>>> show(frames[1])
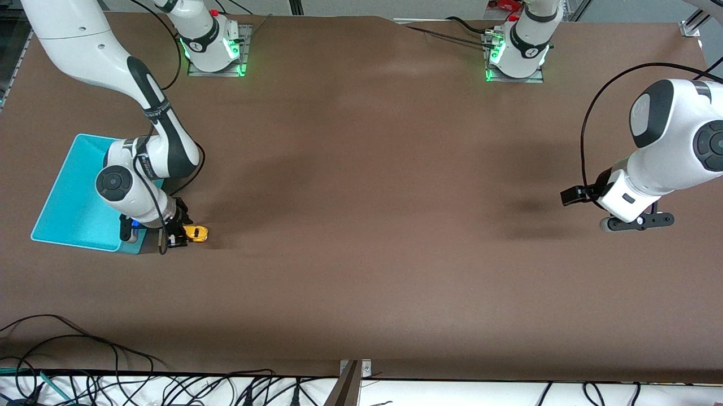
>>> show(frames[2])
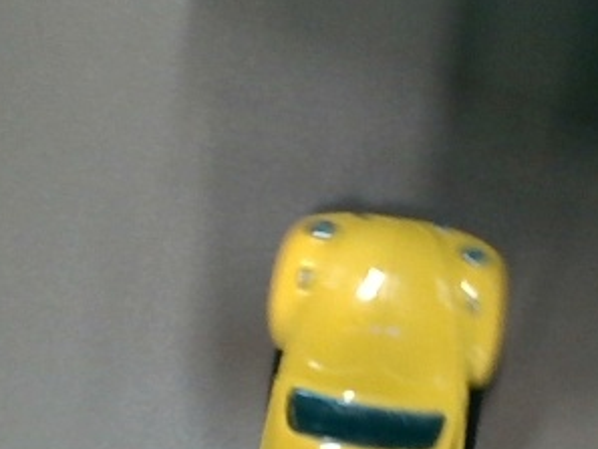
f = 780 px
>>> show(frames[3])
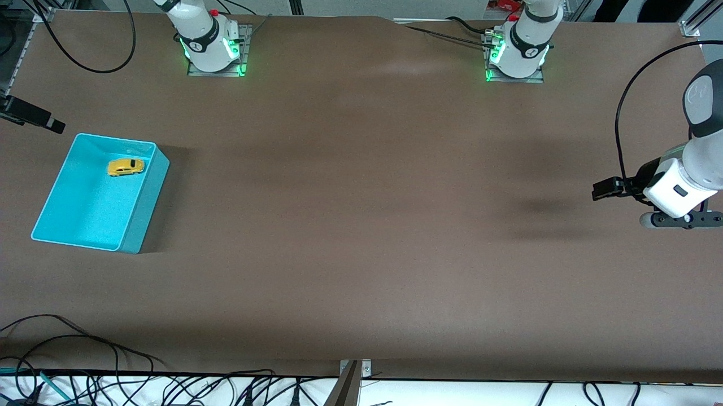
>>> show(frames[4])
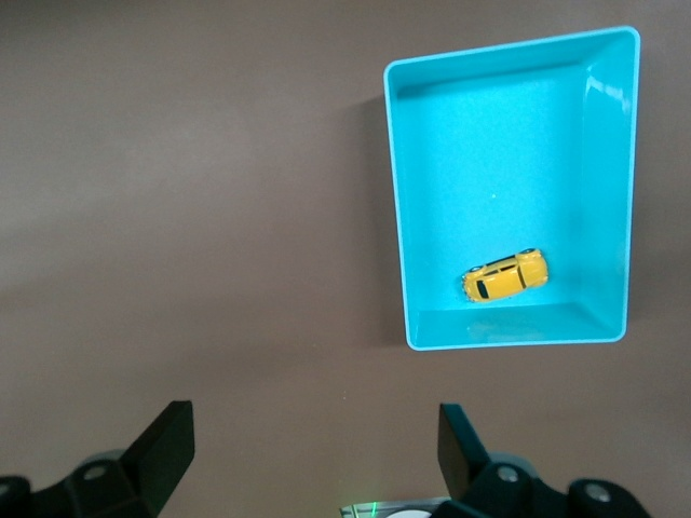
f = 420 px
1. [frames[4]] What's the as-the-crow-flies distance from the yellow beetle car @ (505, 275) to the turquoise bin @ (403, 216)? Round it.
16 centimeters
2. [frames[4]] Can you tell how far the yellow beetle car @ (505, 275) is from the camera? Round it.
53 centimeters
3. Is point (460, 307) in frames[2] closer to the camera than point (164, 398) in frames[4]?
yes
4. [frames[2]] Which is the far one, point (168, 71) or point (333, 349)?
point (168, 71)
